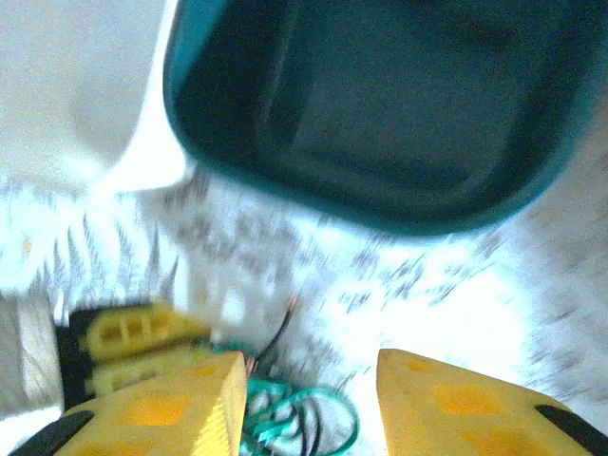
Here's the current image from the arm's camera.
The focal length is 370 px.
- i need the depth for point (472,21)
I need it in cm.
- approx. 17.6 centimetres
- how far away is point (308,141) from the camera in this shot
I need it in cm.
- approx. 20.8 centimetres
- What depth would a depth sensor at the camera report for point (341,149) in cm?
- approx. 20.0 centimetres
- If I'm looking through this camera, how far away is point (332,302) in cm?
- approx. 20.0 centimetres
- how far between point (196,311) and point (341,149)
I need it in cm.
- approx. 13.5 centimetres
